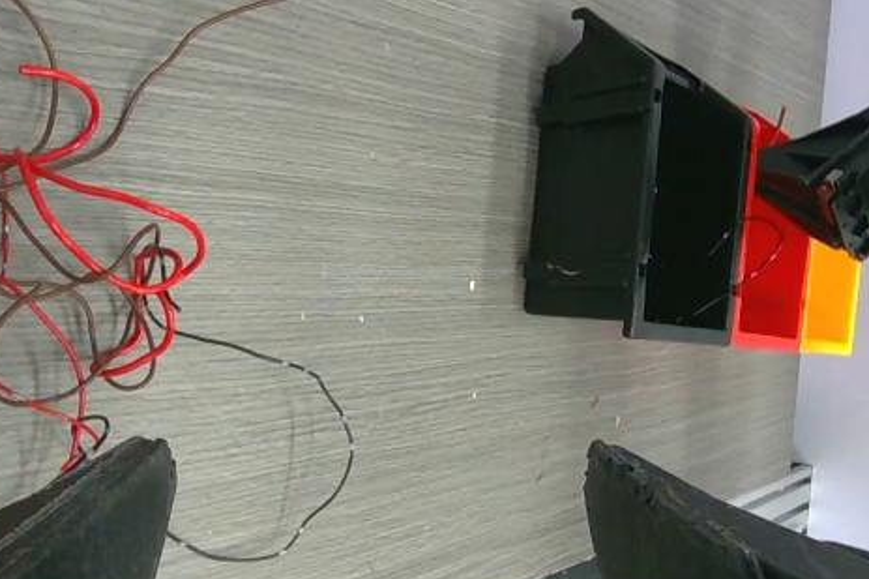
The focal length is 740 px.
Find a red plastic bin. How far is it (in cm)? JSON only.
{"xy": [768, 319], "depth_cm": 54.5}
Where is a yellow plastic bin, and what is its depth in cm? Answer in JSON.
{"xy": [834, 274], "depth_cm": 60.1}
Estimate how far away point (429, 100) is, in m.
0.370
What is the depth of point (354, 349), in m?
0.355
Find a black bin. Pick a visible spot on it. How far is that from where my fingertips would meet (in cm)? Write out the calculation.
Where the fingertips would meet: at (376, 452), depth ≈ 14.9 cm
Black bin: at (643, 160), depth ≈ 37.2 cm
Forward = object depth - fingertip depth = 37.2 - 14.9 = 22.3 cm
Right of the fingertips ≈ 13.0 cm
Down from the fingertips ≈ -12.1 cm
Straight-line distance = √(forward² + right² + down²) = √(22.3² + 13.0² + (-12.1)²) = 28.5 cm
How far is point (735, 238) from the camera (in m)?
0.446
